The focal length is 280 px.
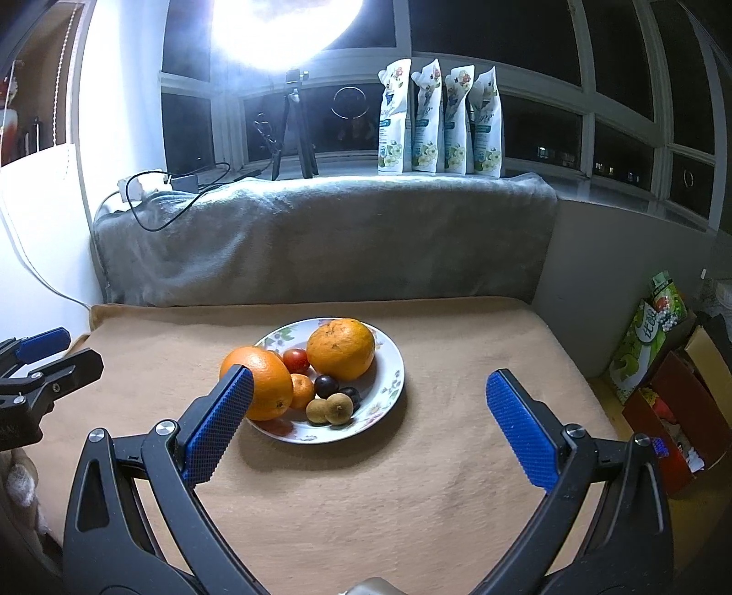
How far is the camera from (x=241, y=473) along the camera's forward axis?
0.656ft

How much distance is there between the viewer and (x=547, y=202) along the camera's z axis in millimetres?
335

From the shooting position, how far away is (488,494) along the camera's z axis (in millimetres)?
171

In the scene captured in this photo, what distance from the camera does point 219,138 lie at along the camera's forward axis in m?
0.913

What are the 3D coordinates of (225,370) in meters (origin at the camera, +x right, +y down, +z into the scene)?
(-0.124, 0.071, 0.217)

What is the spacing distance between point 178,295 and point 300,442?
0.340m

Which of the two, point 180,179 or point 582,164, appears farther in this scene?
point 582,164

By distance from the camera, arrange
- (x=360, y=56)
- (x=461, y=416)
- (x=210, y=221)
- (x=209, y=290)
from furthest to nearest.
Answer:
(x=360, y=56) > (x=209, y=290) > (x=210, y=221) > (x=461, y=416)

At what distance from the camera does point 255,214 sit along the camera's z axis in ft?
1.142

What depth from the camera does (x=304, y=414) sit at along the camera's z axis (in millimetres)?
264

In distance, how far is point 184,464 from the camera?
0.055m

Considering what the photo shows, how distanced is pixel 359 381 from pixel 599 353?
1.970ft

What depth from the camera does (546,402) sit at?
24.7 cm

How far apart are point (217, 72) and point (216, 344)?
3.644 feet

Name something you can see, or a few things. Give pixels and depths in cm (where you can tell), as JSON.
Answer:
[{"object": "small orange fruit", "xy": [302, 390], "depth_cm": 26.0}, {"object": "green carton", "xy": [654, 334]}, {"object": "tripod", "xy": [298, 128], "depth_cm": 40.5}, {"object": "cherry tomato", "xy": [296, 359], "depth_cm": 30.6}, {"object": "rougher orange", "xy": [341, 348], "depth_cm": 27.3}, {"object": "smooth orange", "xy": [263, 382], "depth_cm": 20.9}]

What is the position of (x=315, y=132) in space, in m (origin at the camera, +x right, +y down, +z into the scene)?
(-0.214, -0.647, 1.022)

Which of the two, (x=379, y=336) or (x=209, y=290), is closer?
(x=379, y=336)

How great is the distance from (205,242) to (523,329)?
0.479 metres
